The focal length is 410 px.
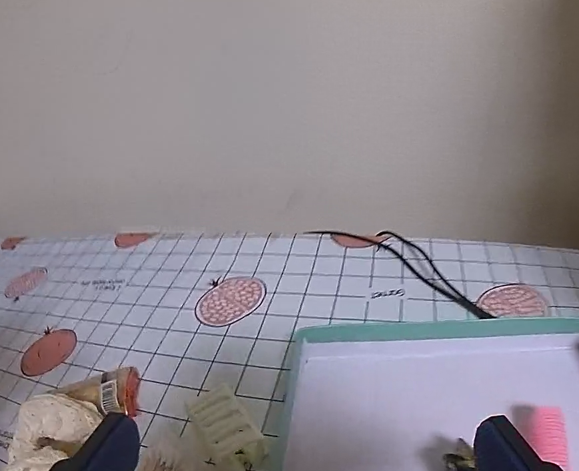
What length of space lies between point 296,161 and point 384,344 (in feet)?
0.894

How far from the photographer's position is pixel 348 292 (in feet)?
1.187

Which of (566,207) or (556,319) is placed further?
(566,207)

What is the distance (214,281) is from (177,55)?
276mm

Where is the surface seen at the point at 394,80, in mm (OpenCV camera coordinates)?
(108, -168, 407)

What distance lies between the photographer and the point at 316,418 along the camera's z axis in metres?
0.252

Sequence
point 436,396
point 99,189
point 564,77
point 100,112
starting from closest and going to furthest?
point 436,396, point 564,77, point 100,112, point 99,189

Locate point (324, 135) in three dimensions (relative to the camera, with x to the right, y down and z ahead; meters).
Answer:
(0.039, -0.116, 0.462)

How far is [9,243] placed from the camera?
595 millimetres

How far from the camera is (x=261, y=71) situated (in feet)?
1.439

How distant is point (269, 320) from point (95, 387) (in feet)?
0.514

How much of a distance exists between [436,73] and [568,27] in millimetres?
160

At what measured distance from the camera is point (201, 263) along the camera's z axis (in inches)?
17.21

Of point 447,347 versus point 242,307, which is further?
point 242,307

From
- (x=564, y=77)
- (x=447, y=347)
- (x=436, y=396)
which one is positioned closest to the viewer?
(x=436, y=396)

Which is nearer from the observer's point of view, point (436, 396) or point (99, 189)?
point (436, 396)

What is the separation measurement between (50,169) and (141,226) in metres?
0.199

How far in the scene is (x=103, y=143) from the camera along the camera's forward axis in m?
0.545

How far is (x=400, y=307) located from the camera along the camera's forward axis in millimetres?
335

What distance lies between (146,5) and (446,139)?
1.263ft

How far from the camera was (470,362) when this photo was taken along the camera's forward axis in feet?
0.873

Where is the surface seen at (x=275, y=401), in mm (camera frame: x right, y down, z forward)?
(-10, 117, 274)

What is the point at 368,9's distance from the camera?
0.372 m
